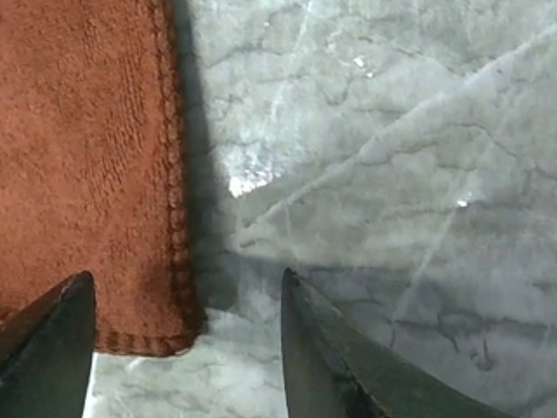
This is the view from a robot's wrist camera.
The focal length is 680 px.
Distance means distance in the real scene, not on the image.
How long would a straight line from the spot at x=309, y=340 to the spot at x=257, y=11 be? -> Approx. 6.8 centimetres
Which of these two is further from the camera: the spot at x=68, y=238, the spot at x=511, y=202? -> The spot at x=68, y=238
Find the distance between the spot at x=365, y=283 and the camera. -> Approx. 14.3 centimetres
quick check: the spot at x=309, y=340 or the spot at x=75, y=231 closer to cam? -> The spot at x=309, y=340
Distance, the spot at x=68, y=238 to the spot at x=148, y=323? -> Approx. 3.4 centimetres
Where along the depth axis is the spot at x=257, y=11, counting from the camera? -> Approx. 13.8 centimetres
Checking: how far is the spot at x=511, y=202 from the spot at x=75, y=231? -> Approx. 10.9 centimetres
